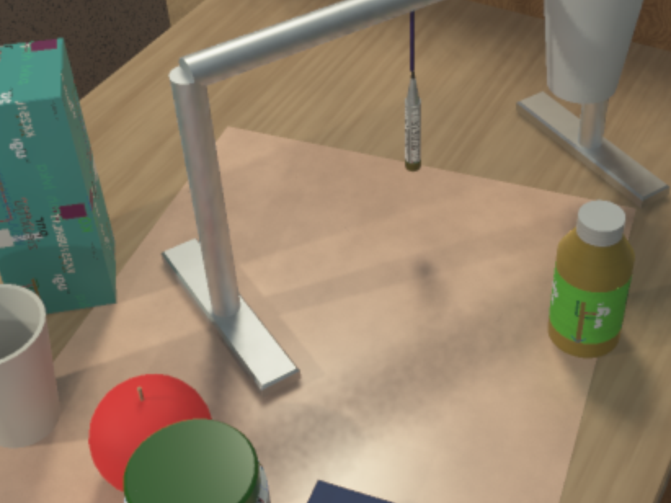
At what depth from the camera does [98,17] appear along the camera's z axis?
124.9cm

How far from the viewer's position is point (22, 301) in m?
0.696

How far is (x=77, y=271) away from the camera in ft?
2.549

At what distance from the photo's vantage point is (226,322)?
2.523 feet

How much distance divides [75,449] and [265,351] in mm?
138

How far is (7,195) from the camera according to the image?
0.722m

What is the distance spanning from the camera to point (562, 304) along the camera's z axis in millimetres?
723

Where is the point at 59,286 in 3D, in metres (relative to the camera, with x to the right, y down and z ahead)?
(-0.196, 0.025, 0.784)

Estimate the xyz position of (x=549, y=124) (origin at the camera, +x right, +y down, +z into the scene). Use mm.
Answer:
(183, -108, 918)

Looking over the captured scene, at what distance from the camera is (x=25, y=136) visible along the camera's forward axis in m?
0.693

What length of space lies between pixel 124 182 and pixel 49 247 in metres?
0.162

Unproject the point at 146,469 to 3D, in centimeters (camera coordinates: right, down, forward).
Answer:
(-9.1, 10.5, 52.7)

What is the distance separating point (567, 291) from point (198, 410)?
251 mm

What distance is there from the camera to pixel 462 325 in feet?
2.531

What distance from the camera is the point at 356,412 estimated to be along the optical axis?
720 mm
